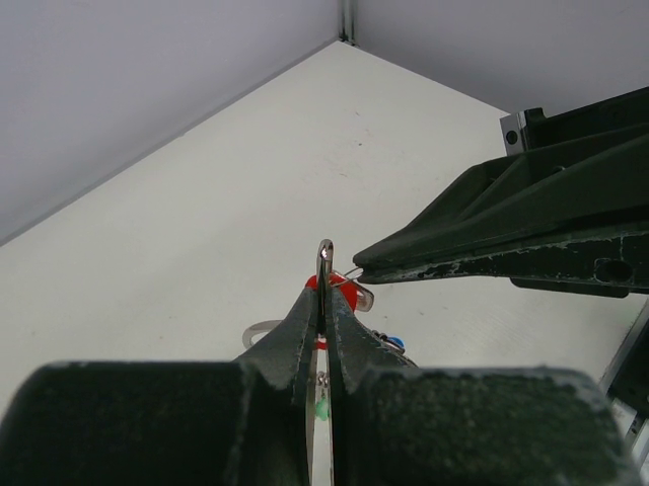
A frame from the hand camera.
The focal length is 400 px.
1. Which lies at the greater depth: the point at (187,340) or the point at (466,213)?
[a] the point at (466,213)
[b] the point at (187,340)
[b]
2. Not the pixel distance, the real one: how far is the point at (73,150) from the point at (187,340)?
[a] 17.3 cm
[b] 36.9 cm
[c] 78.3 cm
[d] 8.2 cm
[b]
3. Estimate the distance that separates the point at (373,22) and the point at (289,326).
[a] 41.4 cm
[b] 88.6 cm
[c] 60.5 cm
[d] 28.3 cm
[b]
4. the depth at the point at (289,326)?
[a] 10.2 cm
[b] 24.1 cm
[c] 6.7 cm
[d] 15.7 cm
[a]
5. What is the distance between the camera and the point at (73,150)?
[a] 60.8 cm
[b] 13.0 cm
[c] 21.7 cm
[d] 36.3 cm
[a]
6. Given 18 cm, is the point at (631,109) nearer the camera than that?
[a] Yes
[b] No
[a]
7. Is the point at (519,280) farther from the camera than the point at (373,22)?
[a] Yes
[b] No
[b]
